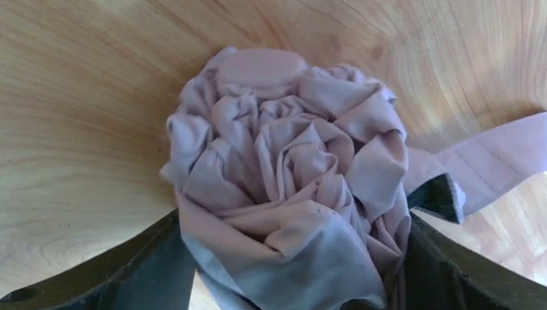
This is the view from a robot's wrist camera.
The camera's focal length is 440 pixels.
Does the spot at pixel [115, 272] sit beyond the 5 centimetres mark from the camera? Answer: Yes
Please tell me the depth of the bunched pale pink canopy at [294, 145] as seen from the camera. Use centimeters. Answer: Approximately 11.1 centimetres
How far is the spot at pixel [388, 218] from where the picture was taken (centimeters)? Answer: Approximately 11.8 centimetres
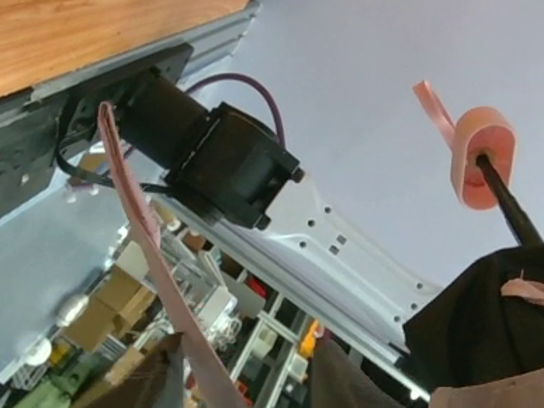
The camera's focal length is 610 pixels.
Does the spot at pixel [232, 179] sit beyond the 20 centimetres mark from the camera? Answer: Yes
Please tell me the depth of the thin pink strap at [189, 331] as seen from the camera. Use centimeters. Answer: Approximately 10.9 centimetres
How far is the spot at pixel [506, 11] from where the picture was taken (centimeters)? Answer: Approximately 69.1 centimetres
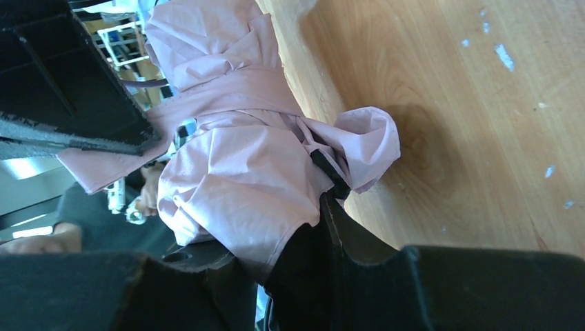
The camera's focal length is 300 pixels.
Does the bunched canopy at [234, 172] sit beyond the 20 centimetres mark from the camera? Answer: No
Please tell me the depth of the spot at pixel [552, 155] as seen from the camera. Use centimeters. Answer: Approximately 8.7 centimetres
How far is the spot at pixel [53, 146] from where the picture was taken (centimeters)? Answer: Approximately 12.5 centimetres
